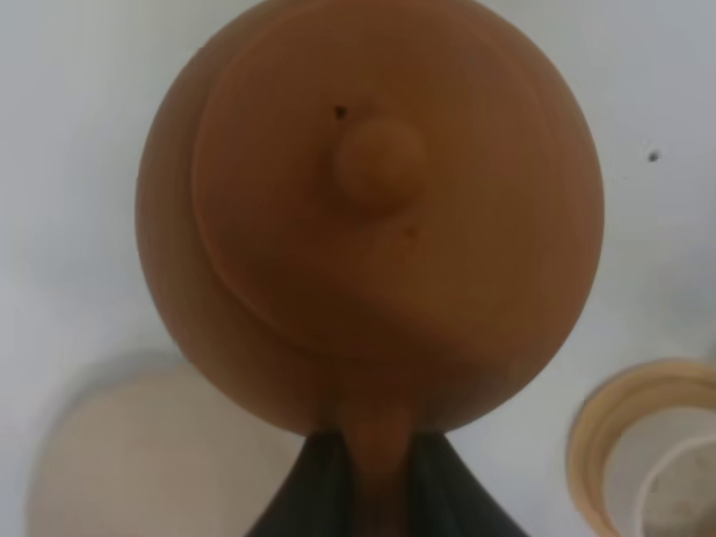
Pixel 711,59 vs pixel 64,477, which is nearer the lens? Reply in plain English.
Pixel 711,59.
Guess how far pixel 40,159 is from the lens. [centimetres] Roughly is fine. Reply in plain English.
The depth is 24 cm.
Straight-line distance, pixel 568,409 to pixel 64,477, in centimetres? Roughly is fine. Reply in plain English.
Estimated: 18 cm.
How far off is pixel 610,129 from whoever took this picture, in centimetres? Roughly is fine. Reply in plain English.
Estimated at 22 cm.
